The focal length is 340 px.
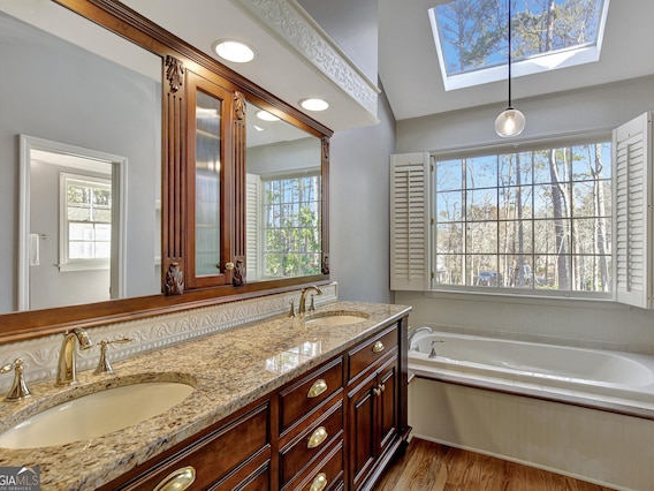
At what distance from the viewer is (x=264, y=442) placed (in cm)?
95

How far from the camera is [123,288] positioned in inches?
45.7

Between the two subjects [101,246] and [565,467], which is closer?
[101,246]

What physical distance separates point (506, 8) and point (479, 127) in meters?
0.90

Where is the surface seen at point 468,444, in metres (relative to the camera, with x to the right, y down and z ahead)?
(0.91, 1.28, 2.17)

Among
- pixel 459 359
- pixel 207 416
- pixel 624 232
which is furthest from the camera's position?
pixel 459 359

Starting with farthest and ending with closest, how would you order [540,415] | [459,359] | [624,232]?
[459,359]
[624,232]
[540,415]

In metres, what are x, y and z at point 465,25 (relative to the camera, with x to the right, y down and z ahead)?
(1.13, -1.79, 2.73)

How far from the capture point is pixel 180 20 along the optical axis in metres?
1.17

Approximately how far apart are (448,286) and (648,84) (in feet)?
7.16

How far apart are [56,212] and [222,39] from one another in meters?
0.83

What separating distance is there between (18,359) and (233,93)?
1.25 metres

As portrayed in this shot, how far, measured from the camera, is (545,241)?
115 inches

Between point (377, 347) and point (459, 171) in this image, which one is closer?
point (377, 347)

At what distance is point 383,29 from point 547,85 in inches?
56.3

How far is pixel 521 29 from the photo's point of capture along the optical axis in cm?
263

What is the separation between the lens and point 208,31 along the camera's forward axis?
1232mm

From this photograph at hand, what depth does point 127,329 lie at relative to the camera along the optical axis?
3.70 ft

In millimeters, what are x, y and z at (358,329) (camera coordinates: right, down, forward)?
(143, 373, 1511)

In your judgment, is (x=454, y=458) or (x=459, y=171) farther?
(x=459, y=171)

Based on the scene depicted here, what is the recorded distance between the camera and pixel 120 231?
1.17 m

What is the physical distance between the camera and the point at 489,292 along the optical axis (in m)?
3.09

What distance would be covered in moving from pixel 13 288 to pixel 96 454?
59 centimetres
